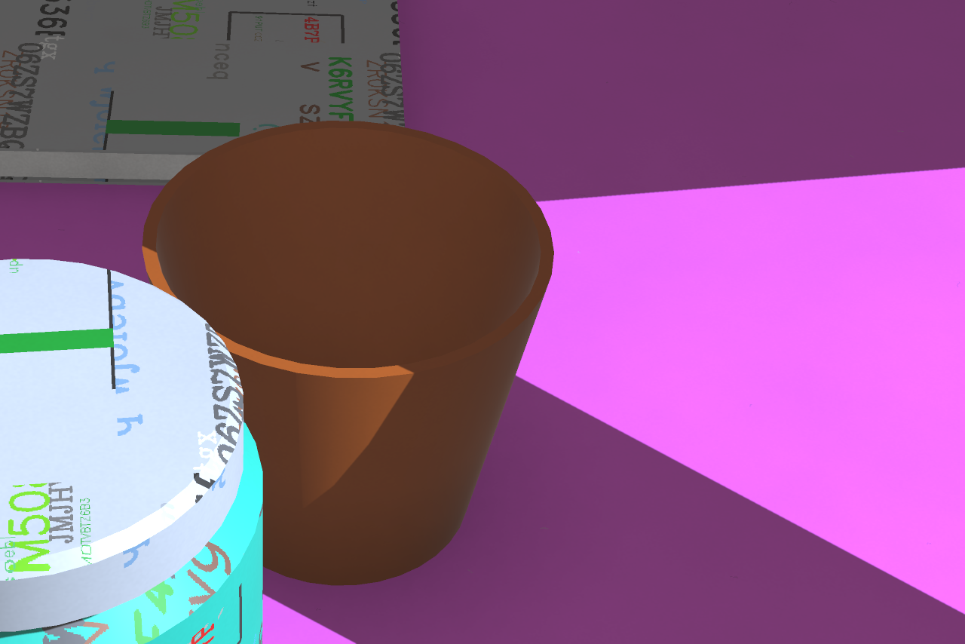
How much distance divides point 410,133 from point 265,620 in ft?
0.39

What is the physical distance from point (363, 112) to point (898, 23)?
0.20 m

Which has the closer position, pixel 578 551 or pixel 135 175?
pixel 578 551

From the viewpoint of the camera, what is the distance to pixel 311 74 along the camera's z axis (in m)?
0.60

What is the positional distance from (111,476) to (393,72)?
335mm

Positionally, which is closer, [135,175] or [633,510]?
[633,510]

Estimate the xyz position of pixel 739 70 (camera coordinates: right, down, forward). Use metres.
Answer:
(0.085, -0.083, 0.644)

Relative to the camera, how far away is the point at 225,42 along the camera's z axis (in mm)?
612

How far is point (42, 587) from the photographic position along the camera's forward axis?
277mm

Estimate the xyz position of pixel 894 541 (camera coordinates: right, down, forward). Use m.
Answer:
(0.103, 0.055, 0.487)

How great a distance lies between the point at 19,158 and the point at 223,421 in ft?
0.95

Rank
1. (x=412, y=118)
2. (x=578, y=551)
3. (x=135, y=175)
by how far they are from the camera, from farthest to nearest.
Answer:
1. (x=412, y=118)
2. (x=135, y=175)
3. (x=578, y=551)

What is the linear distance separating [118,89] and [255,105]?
0.04 meters

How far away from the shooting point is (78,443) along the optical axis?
29.3 centimetres

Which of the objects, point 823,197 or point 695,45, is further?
point 695,45

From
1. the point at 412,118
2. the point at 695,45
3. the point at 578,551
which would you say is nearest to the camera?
the point at 578,551

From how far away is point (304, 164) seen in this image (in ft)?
1.54

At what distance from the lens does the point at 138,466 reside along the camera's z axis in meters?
0.29

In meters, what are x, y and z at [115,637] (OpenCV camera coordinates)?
(-0.054, 0.047, 0.288)

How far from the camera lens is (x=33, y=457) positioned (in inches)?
11.42

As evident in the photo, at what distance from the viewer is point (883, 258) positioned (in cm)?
57.4

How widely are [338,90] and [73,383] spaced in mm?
305

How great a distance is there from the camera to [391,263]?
484 mm
